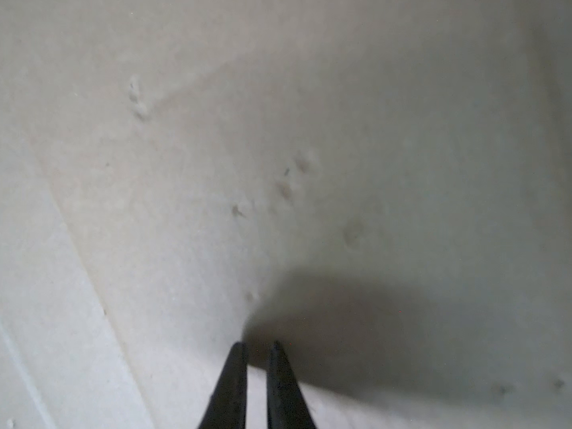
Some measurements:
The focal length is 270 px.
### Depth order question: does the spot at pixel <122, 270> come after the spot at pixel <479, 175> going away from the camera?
yes

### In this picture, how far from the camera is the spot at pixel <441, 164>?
Roughly 7.7 centimetres from the viewpoint.

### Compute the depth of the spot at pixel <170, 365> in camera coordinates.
10.5 centimetres, roughly.

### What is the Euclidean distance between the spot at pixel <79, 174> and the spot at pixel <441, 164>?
Looks like 11.9 centimetres.

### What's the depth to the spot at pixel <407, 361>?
It's 9.2 centimetres away.

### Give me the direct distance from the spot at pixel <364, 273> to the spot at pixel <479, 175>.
Roughly 3.9 centimetres.

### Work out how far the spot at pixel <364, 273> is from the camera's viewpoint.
8.7 centimetres from the camera.

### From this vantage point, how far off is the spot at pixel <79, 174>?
I'd say 9.1 centimetres.

